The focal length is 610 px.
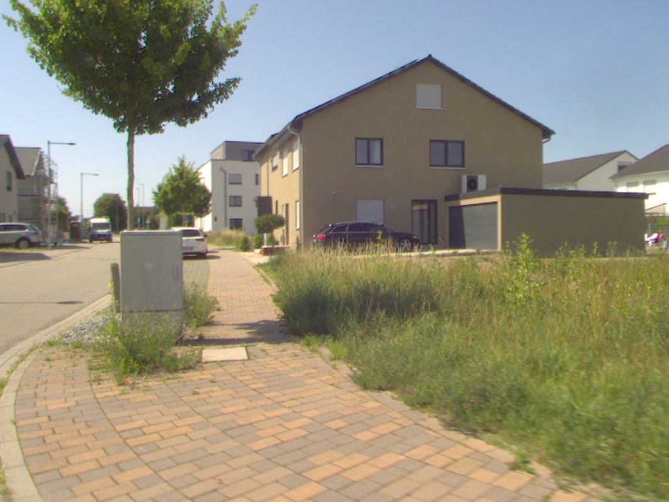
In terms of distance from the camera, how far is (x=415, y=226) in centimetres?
3086

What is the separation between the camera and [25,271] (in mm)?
20626

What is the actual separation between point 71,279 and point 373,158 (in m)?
19.0

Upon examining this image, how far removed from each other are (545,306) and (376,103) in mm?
23098

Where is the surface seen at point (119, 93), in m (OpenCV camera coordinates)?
(-3.13, -2.22, 8.91)

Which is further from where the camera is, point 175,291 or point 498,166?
point 498,166

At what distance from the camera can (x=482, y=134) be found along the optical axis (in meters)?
31.1

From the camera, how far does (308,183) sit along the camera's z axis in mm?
28991

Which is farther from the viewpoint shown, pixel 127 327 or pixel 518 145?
pixel 518 145

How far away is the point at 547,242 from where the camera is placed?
25815 mm

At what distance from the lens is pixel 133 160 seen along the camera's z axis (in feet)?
30.8

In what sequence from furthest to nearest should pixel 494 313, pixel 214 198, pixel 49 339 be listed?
pixel 214 198 > pixel 49 339 > pixel 494 313

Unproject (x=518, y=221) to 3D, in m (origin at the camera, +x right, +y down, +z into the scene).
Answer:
(7.68, -1.18, 25.55)

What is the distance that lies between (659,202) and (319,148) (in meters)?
39.4

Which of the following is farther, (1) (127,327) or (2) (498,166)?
(2) (498,166)

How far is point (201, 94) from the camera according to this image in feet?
30.2

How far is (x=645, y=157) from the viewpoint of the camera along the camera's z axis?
6049 cm

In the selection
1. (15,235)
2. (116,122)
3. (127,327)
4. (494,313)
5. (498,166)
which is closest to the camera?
(127,327)

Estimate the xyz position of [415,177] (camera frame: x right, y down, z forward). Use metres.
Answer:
(4.04, -3.50, 30.28)

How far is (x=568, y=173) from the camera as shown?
7007cm

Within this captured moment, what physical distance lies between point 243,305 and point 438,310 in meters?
4.58

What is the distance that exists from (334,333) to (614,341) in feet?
10.4

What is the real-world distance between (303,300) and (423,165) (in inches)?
859
